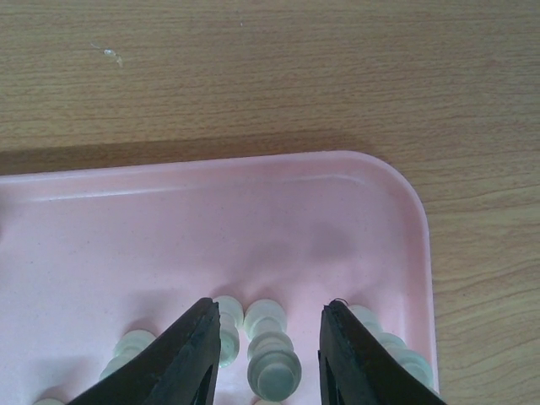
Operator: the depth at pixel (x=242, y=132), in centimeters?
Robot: Depth: 13.7 centimeters.
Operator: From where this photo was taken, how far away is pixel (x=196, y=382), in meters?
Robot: It's roughly 0.076 meters from the lens.
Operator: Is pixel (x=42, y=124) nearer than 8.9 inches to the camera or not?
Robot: Yes
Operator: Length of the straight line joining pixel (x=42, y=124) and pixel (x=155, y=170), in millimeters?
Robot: Looks like 52 millimeters.
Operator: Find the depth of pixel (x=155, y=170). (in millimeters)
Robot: Its depth is about 123 millimeters.
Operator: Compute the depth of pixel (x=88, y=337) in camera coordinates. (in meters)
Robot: Around 0.131 meters.
